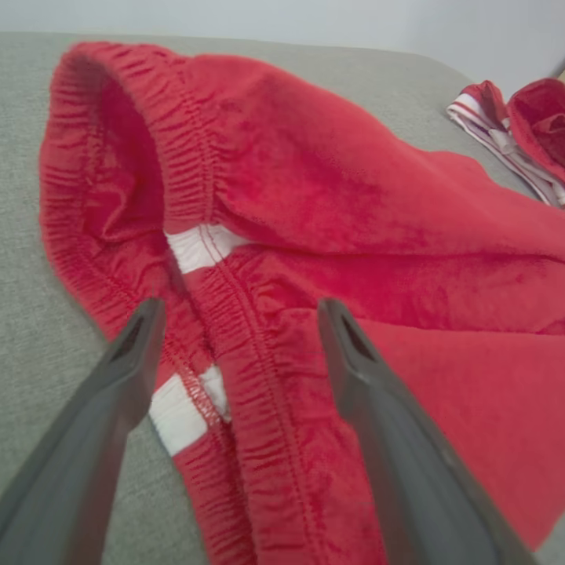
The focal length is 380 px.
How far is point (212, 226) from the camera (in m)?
0.13
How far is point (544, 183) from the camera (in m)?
0.28
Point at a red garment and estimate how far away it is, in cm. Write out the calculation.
Location: (239, 202)
Endpoints: (203, 536), (392, 135)
Span in pixels = sqrt((392 - 203)^2 + (536 - 135)^2) = 443 px
True span: about 14.0 cm
Depth = focal length * true span / span in pixels = 380 * 14.0 / 443 = 12.0 cm
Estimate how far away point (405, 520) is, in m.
0.06
